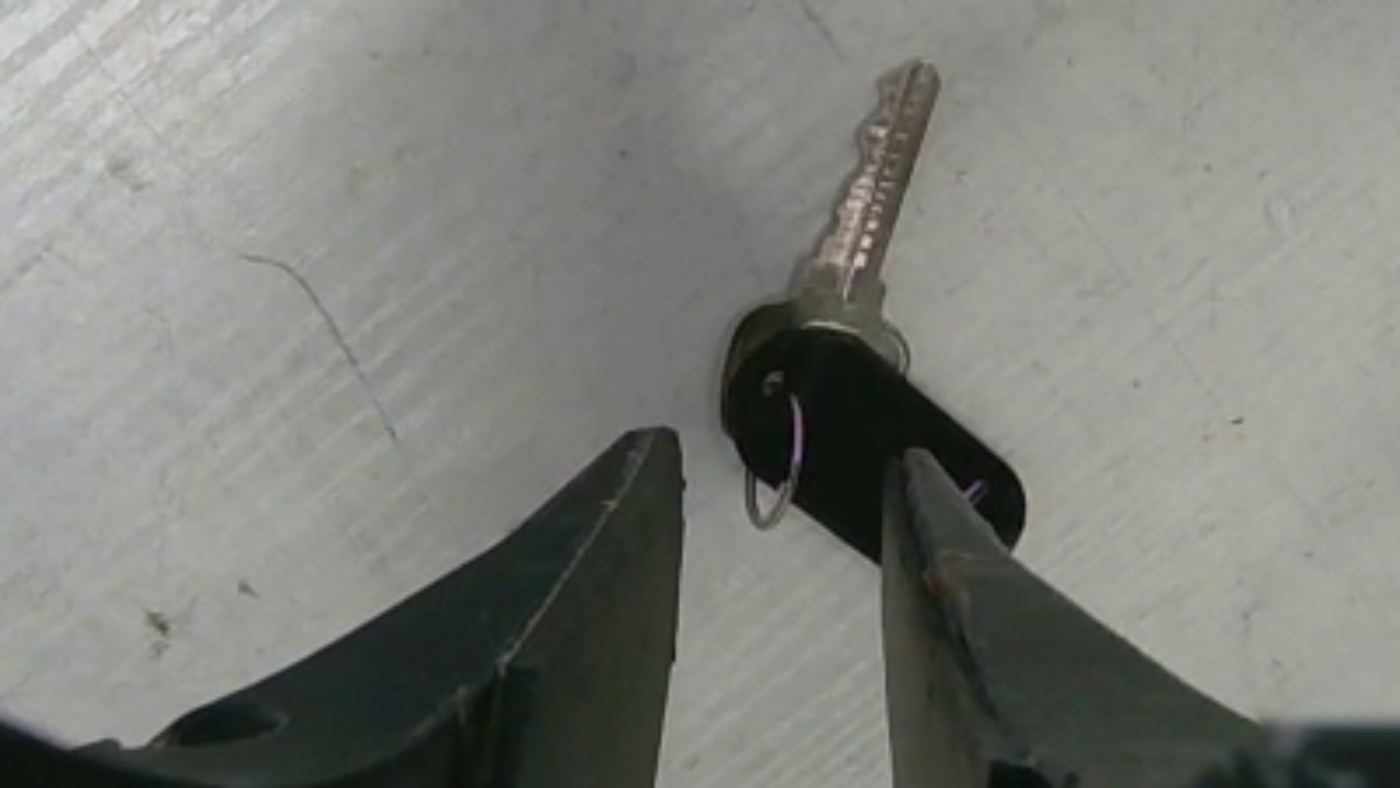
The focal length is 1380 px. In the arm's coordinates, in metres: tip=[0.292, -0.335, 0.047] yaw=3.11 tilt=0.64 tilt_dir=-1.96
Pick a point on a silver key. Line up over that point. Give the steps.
Silver key: at (841, 278)
Where the gripper would land: (733, 391)
Error right in the image ≈ 0.015 m
Error up in the image ≈ 0.012 m
Image right, in the arm's axes = (cos(yaw), sin(yaw)) = (cos(3.11), sin(3.11)) = (-1.000, 0.032)
Image up, in the arm's axes = (-sin(yaw), cos(yaw)) = (-0.032, -1.000)
Move = error right × image right + error up × image up = 0.015 × (-1.000, 0.032) + 0.012 × (-0.032, -1.000) = (-0.015, -0.012) m
New position = tip + move = (0.292, -0.335) + (-0.015, -0.012) = (0.277, -0.347) m
Length of the move = √((-0.015)² + (-0.012)²) = 0.019 m
Lined up before the move (within 0.02 m)? 0.019 < 0.02, so yes
